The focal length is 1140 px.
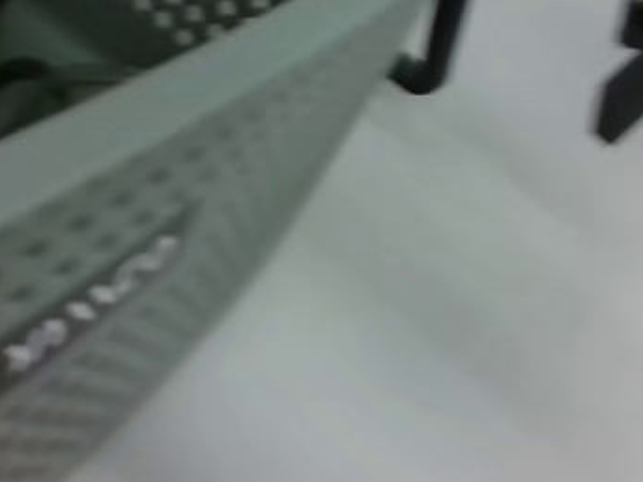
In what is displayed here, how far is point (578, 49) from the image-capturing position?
0.595 m

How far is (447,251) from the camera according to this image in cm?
42.9

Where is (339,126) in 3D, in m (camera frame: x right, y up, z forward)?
(0.005, 0.031, 0.302)

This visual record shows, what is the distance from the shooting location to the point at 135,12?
0.393m

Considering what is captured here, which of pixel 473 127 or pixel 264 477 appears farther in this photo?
pixel 473 127

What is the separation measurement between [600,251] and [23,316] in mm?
334

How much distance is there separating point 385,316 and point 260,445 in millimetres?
80

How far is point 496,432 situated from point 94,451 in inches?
5.60

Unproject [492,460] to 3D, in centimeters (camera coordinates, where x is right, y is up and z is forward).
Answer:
(5.3, -6.9, 36.3)

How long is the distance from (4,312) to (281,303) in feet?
0.662

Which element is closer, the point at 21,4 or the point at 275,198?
the point at 275,198

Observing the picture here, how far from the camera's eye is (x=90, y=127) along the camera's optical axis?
0.149 meters

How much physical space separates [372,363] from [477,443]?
0.135 feet

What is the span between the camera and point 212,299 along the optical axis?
0.294 meters

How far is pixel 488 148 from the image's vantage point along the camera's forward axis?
19.37 inches

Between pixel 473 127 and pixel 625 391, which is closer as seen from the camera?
pixel 625 391

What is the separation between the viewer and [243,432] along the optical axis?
0.328 meters

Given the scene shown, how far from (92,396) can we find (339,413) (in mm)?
120

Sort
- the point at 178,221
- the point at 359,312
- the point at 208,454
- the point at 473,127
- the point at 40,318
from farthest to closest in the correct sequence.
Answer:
1. the point at 473,127
2. the point at 359,312
3. the point at 208,454
4. the point at 178,221
5. the point at 40,318

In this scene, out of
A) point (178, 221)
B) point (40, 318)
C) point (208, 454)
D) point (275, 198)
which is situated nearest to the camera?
point (40, 318)

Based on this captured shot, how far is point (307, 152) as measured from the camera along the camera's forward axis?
0.281 meters

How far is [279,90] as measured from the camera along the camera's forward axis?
21.7 cm

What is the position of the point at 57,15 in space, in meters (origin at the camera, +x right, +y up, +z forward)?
(-0.096, 0.082, 0.409)
